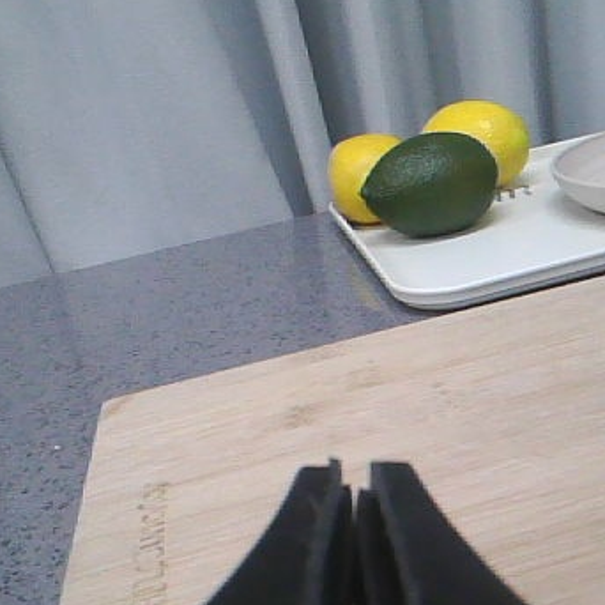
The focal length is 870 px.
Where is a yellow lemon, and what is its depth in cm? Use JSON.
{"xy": [490, 122], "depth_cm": 60.3}
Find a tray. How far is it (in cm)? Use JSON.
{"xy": [538, 241], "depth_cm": 50.9}
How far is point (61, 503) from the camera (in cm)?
33.4
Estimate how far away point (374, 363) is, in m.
0.359
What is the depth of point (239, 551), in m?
0.253
